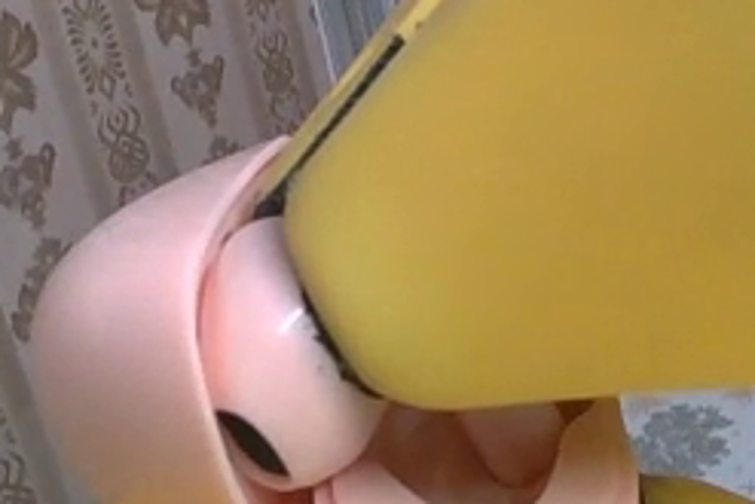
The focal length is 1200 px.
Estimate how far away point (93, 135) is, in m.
0.651
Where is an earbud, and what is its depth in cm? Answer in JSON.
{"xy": [298, 420], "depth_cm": 6.6}
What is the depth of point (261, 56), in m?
0.773
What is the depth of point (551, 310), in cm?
6.1
